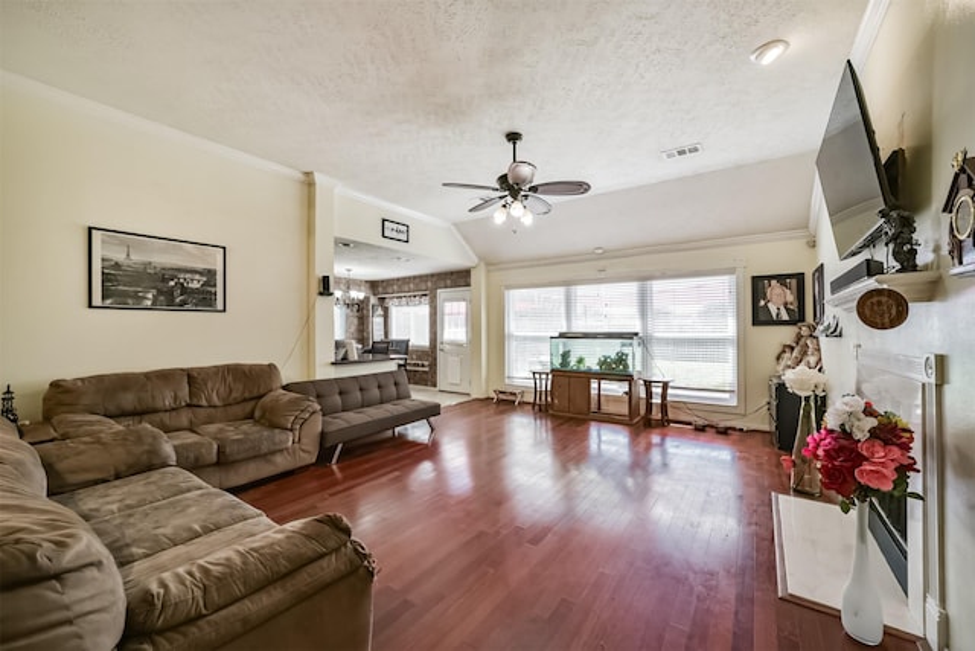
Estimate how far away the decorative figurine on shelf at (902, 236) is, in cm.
152.7
